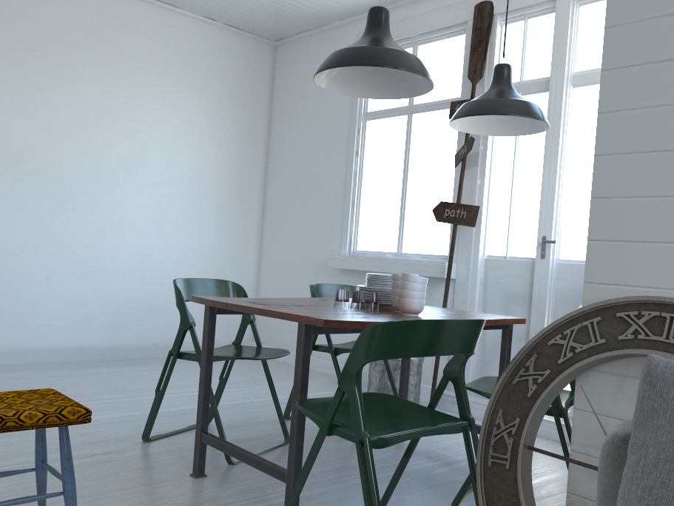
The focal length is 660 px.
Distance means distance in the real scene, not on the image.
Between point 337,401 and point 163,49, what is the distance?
5498 mm

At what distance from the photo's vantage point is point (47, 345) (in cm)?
617

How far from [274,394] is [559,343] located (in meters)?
2.31

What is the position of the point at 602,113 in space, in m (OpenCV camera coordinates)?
(0.92, -0.48, 2.29)

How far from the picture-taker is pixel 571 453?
2285 millimetres

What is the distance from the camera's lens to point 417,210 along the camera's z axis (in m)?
6.07

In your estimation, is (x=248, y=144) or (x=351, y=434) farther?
(x=248, y=144)

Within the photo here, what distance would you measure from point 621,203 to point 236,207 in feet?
18.7

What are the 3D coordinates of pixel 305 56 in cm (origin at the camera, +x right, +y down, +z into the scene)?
(-35, -218, 734)

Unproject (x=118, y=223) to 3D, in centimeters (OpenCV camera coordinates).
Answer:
(-219, -30, 659)

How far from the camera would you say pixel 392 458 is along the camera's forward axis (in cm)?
395

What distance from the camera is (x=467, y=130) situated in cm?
463

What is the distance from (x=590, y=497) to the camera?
2.22m

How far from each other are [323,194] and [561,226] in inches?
108

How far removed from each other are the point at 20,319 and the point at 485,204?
430 centimetres

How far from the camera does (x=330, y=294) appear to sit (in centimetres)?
489

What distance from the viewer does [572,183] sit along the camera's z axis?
4952 mm

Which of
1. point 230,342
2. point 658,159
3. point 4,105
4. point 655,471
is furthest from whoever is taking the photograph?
point 230,342

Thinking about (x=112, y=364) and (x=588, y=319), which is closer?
(x=588, y=319)

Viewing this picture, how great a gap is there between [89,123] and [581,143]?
4.47 meters

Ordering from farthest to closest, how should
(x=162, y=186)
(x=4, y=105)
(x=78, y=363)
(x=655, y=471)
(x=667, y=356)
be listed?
(x=162, y=186)
(x=78, y=363)
(x=4, y=105)
(x=667, y=356)
(x=655, y=471)

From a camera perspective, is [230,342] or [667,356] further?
[230,342]

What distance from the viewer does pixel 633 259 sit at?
2.18 m
